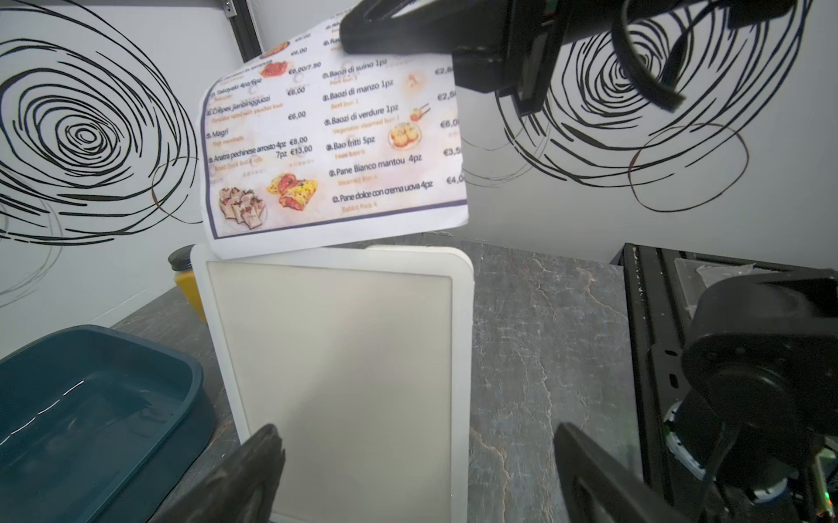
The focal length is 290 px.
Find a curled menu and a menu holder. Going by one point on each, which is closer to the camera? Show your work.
Curled menu: at (335, 135), depth ≈ 14.2 cm
Menu holder: at (335, 362), depth ≈ 16.8 cm
Depths: 14.2 < 16.8
Answer: curled menu
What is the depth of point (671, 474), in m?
0.23
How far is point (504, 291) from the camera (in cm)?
42.9
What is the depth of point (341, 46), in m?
0.15
